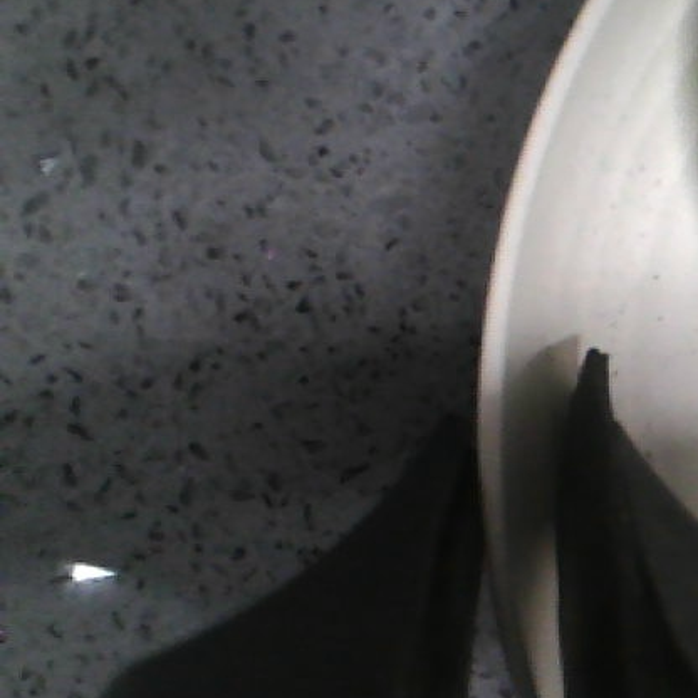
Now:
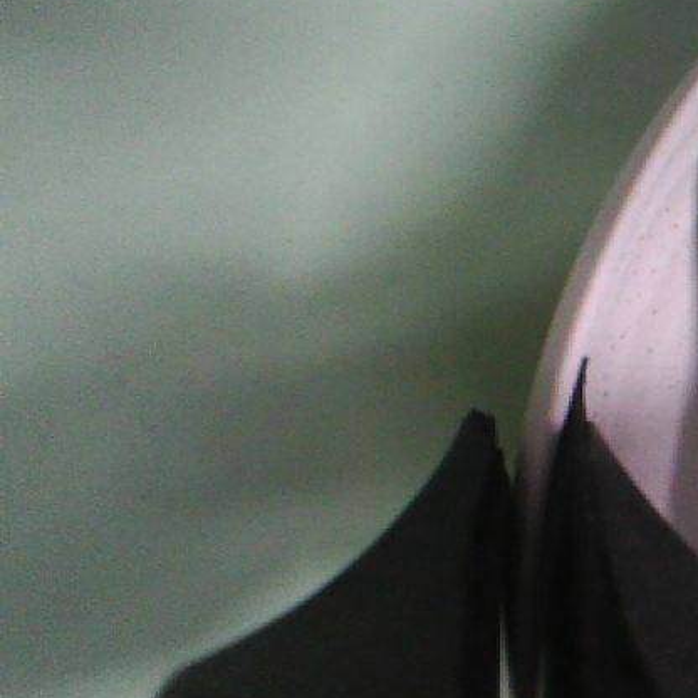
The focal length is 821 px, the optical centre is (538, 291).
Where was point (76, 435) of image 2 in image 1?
out of view
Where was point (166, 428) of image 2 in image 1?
out of view
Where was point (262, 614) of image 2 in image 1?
out of view
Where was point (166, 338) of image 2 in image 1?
out of view
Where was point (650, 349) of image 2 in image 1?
moved
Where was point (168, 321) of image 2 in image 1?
out of view
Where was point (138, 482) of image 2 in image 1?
out of view
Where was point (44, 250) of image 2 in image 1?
out of view
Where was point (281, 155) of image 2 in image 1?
out of view
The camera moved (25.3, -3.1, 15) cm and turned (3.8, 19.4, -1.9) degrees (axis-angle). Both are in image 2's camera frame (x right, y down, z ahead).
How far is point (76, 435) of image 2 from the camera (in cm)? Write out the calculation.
Same point in image 1: out of view, so can't triangulate
Estimated depth ≈ 13.4 cm
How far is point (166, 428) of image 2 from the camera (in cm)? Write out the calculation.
Same point in image 1: out of view, so can't triangulate
Estimated depth ≈ 14.1 cm
